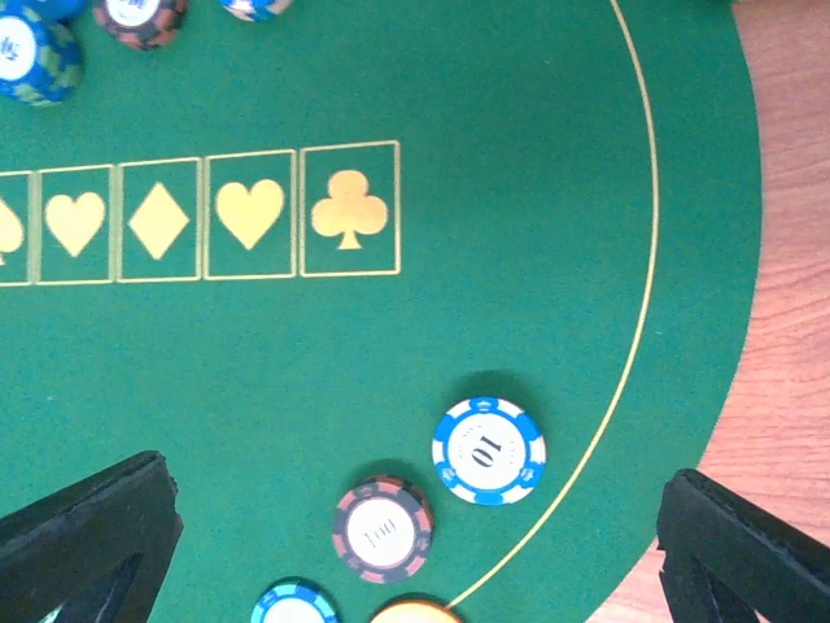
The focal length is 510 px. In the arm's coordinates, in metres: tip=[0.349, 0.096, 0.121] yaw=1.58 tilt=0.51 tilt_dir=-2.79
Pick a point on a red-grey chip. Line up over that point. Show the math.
Red-grey chip: pixel (383, 530)
Going straight down, the gripper lands at: (470, 409)
Error right in the image ≈ -0.034 m
Error up in the image ≈ -0.049 m
Image right, in the arm's axes = (cos(yaw), sin(yaw)) = (cos(1.58), sin(1.58)) = (-0.009, 1.000)
Image up, in the arm's axes = (-sin(yaw), cos(yaw)) = (-1.000, -0.009)
Move = error right × image right + error up × image up = -0.034 × (-0.009, 1.000) + (-0.049) × (-1.000, -0.009) = (0.049, -0.034) m
New position = tip + move = (0.349, 0.096) + (0.049, -0.034) = (0.398, 0.062) m
Length of the move = √(0.049² + (-0.034)²) = 0.060 m
Lined up already (within 0.02 m)? 0.060 ≥ 0.02, so no
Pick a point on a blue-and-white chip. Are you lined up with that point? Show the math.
Blue-and-white chip: pixel (489, 449)
Going straight down, the gripper lands at: (470, 409)
Error right in the image ≈ 0.007 m
Error up in the image ≈ -0.014 m
Image right, in the arm's axes = (cos(yaw), sin(yaw)) = (cos(1.58), sin(1.58)) = (-0.009, 1.000)
Image up, in the arm's axes = (-sin(yaw), cos(yaw)) = (-1.000, -0.009)
Move = error right × image right + error up × image up = 0.007 × (-0.009, 1.000) + (-0.014) × (-1.000, -0.009) = (0.014, 0.007) m
New position = tip + move = (0.349, 0.096) + (0.014, 0.007) = (0.363, 0.103) m
Length of the move = √(0.014² + 0.007²) = 0.016 m
Lined up (within 0.02 m)? 0.016 < 0.02, so yes
